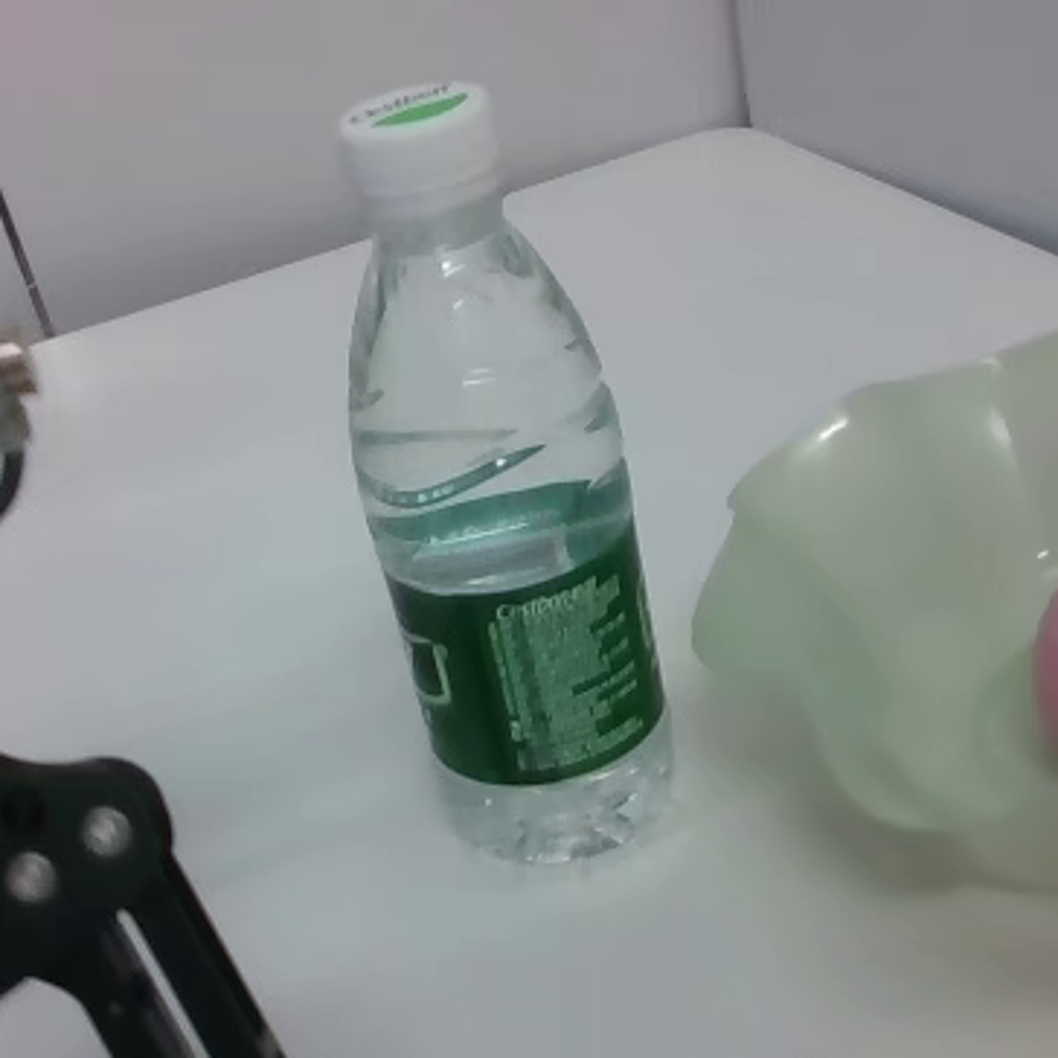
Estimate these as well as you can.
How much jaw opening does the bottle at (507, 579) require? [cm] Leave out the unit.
5.8

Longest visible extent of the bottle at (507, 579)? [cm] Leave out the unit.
17.8

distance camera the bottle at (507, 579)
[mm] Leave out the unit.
378

